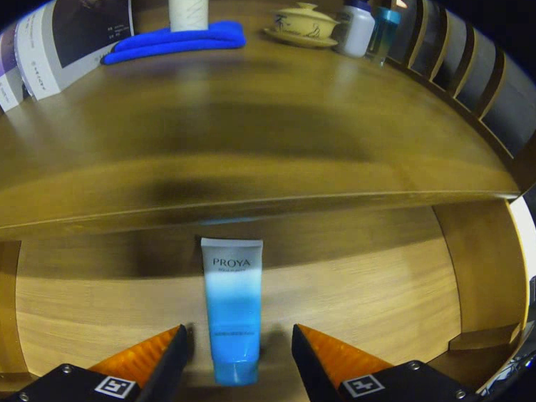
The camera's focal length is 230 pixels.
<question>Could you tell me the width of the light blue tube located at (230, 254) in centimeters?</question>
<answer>3.6</answer>
